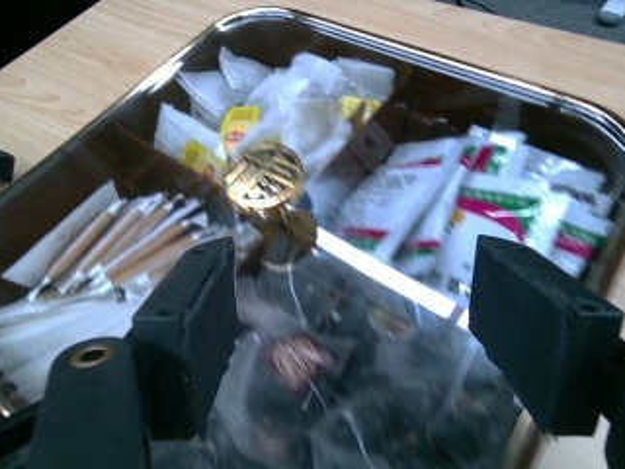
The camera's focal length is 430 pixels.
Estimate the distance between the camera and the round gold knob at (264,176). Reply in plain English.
The depth at the round gold knob at (264,176) is 168 mm.

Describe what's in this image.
A dark divided tray with a gold knob in the middle sits on a light wood table, holding tea bags, small packets, wrapped sticks and dark items in clear wrappers, with black gripper fingers in the foreground.

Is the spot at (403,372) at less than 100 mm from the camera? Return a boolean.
false

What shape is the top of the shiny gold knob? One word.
Round

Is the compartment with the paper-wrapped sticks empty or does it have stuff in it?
has stuff in it

